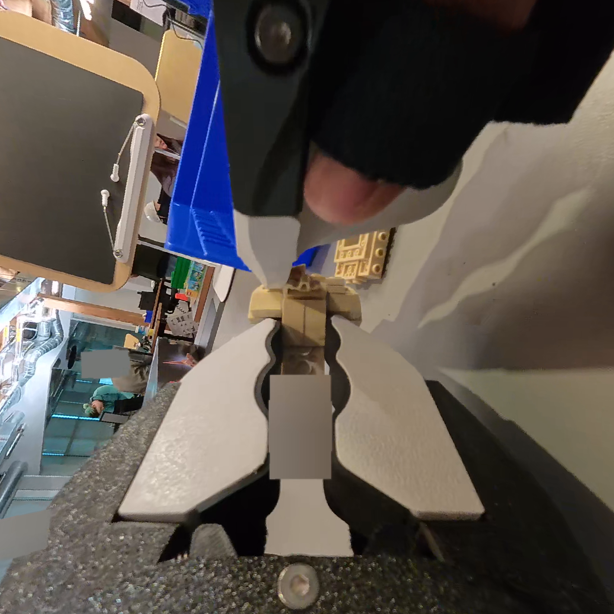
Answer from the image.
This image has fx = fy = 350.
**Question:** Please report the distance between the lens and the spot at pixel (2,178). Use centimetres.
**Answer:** Looks like 54.0 centimetres.

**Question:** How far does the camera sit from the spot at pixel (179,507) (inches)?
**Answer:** Its depth is about 2.3 inches.

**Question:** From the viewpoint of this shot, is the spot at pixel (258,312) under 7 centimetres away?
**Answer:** no

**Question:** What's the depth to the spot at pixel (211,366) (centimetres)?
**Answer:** The camera is 9.8 centimetres from the spot at pixel (211,366).

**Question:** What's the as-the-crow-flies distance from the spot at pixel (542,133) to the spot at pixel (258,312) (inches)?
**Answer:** About 4.5 inches apart.

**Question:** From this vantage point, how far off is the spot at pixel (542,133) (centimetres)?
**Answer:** Depth: 12.5 centimetres.

